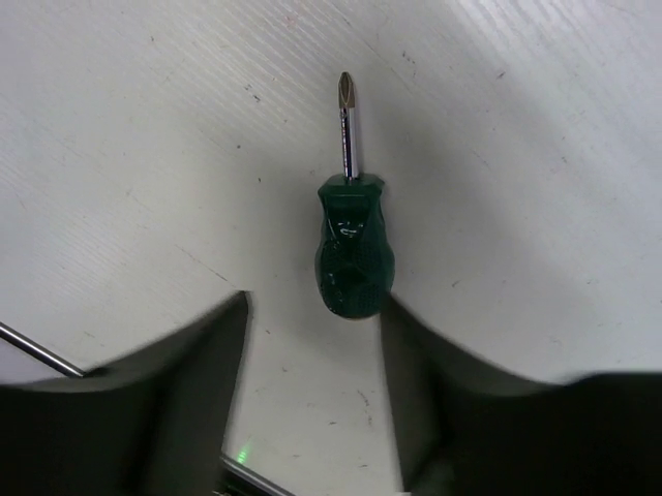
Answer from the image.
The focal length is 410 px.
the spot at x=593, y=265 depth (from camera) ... 17.2 centimetres
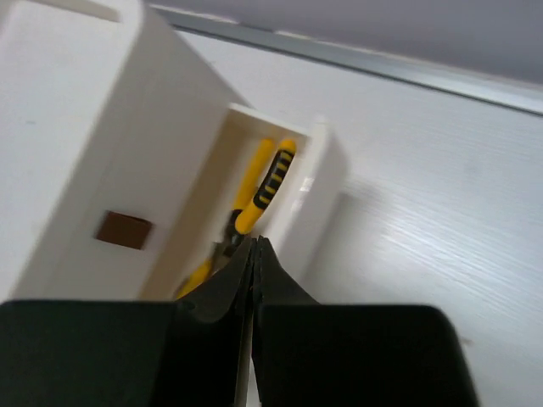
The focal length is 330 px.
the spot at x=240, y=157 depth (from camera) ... 34.4 centimetres
